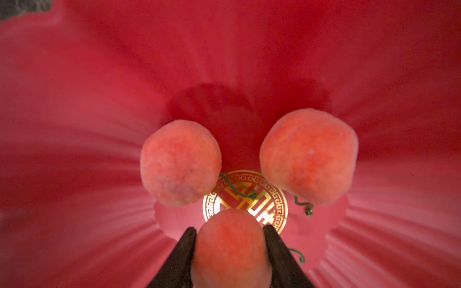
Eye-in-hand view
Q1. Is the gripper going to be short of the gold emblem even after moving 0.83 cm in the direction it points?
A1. Yes.

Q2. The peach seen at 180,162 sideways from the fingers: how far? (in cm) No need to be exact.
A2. 2 left

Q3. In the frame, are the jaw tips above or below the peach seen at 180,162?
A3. Below.

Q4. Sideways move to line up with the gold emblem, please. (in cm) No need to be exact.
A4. 3 right

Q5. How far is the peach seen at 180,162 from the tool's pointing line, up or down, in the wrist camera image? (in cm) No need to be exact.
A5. 5 up

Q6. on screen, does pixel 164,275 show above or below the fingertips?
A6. Below.

